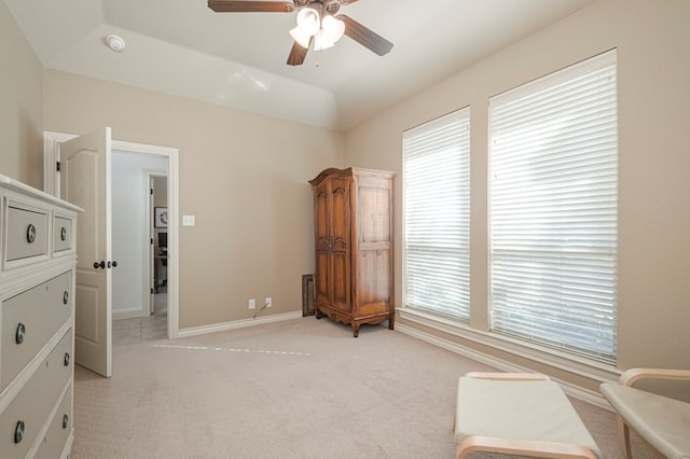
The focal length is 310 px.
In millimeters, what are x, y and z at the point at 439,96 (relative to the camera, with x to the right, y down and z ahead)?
(966, -1363, 3189)

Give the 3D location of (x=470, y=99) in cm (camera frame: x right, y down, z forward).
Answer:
(116, -120, 288)

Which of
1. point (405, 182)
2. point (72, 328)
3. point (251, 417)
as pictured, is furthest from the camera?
point (405, 182)

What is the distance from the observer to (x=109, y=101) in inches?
122

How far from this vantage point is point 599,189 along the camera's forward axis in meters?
2.09

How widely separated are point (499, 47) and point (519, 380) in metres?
2.54

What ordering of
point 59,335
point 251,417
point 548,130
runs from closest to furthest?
point 59,335 < point 251,417 < point 548,130

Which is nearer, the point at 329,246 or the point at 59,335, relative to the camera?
the point at 59,335

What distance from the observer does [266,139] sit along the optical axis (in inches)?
159

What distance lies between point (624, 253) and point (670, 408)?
946 millimetres

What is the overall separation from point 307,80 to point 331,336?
2999 mm

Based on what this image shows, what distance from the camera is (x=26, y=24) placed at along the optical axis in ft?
7.57

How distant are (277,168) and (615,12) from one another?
3419 millimetres

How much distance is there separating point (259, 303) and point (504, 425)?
10.3ft

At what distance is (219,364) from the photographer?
8.99ft

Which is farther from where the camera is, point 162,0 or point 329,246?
point 329,246

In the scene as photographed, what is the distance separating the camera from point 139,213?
14.4ft

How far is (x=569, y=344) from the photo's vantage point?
2232 millimetres

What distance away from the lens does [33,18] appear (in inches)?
90.7

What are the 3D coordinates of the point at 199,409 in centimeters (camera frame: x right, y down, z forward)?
(-94, 118, 203)

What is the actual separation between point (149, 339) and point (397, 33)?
4.02 metres

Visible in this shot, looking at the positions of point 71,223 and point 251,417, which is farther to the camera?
point 251,417

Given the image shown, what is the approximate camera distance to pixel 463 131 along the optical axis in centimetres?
299
